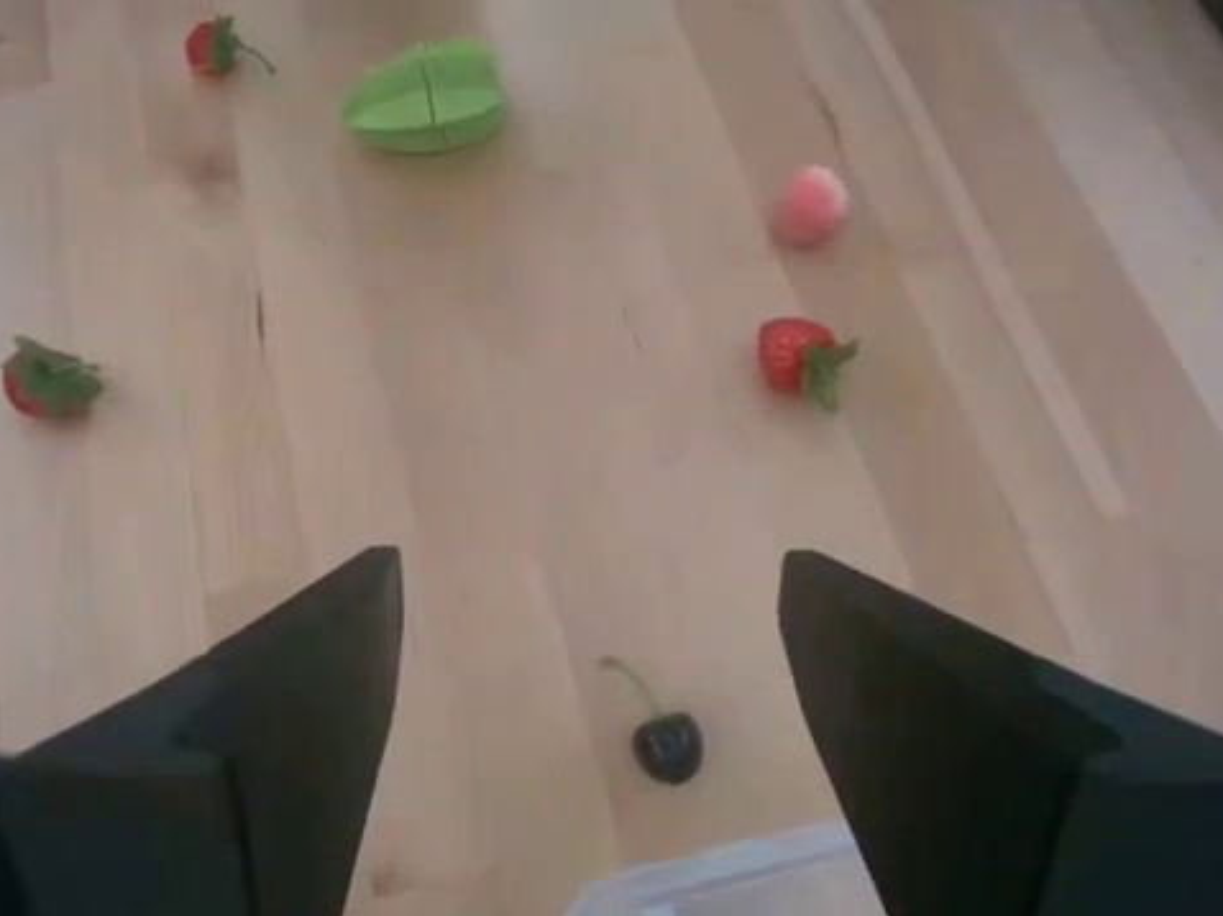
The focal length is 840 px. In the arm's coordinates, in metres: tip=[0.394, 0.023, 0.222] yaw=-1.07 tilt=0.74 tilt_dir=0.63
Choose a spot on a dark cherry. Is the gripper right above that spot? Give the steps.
Dark cherry: at (663, 745)
Spot straight below the gripper: (620, 717)
Offset right in the picture ≈ 0.016 m
Offset up in the picture ≈ -0.011 m
Picture right, in the arm's axes = (cos(yaw), sin(yaw)) = (cos(-1.07), sin(-1.07)) = (0.480, -0.877)
Picture up, in the arm's axes = (-sin(yaw), cos(yaw)) = (0.877, 0.480)
Move = offset right × picture right + offset up × picture up = 0.016 × (0.480, -0.877) + (-0.011) × (0.877, 0.480) = (-0.002, -0.019) m
New position = tip + move = (0.394, 0.023) + (-0.002, -0.019) = (0.392, 0.004) m
Distance to move = √((-0.002)² + (-0.019)²) = 0.019 m
Lined up (within 0.02 m)? 0.019 < 0.02, so yes
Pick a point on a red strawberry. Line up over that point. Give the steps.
Red strawberry: at (799, 356)
Spot straight below the gripper: (620, 717)
Offset right in the picture ≈ 0.077 m
Offset up in the picture ≈ 0.138 m
Picture right, in the arm's axes = (cos(yaw), sin(yaw)) = (cos(-1.07), sin(-1.07)) = (0.480, -0.877)
Picture up, in the arm's axes = (-sin(yaw), cos(yaw)) = (0.877, 0.480)
Move = offset right × picture right + offset up × picture up = 0.077 × (0.480, -0.877) + 0.138 × (0.877, 0.480) = (0.158, -0.001) m
New position = tip + move = (0.394, 0.023) + (0.158, -0.001) = (0.552, 0.022) m
Distance to move = √(0.158² + (-0.001)²) = 0.158 m
Lined up before moving (within 0.02 m)? 0.158 ≥ 0.02, so no
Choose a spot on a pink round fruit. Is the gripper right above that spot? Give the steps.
Pink round fruit: at (809, 203)
Spot straight below the gripper: (620, 717)
Offset right in the picture ≈ 0.091 m
Offset up in the picture ≈ 0.214 m
Picture right, in the arm's axes = (cos(yaw), sin(yaw)) = (cos(-1.07), sin(-1.07)) = (0.480, -0.877)
Picture up, in the arm's axes = (-sin(yaw), cos(yaw)) = (0.877, 0.480)
Move = offset right × picture right + offset up × picture up = 0.091 × (0.480, -0.877) + 0.214 × (0.877, 0.480) = (0.231, 0.023) m
New position = tip + move = (0.394, 0.023) + (0.231, 0.023) = (0.625, 0.046) m
Distance to move = √(0.231² + 0.023²) = 0.232 m
Lined up (within 0.02 m)? 0.232 ≥ 0.02, so no
